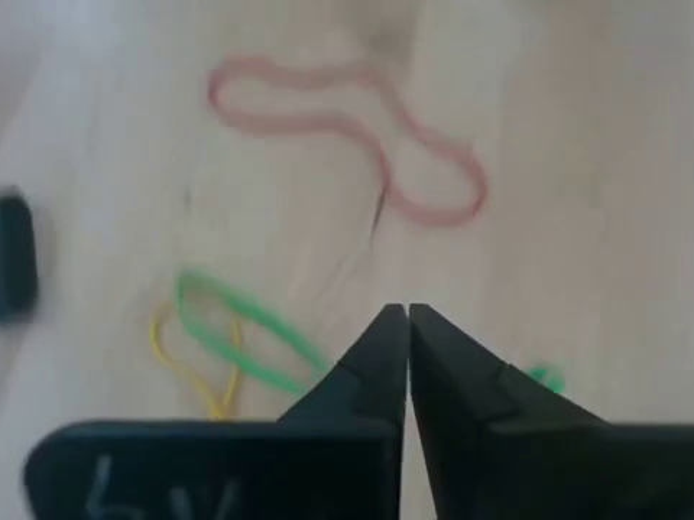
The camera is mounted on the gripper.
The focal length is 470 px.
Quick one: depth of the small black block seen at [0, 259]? Approx. 190 millimeters.
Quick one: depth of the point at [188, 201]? Approx. 215 millimeters.
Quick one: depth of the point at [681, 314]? Approx. 195 millimeters.
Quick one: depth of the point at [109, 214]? Approx. 213 millimeters.
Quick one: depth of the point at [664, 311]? Approx. 195 millimeters.
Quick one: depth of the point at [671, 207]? Approx. 210 millimeters.
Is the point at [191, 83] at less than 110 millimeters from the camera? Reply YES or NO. NO.
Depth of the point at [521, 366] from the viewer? Approx. 189 millimeters.
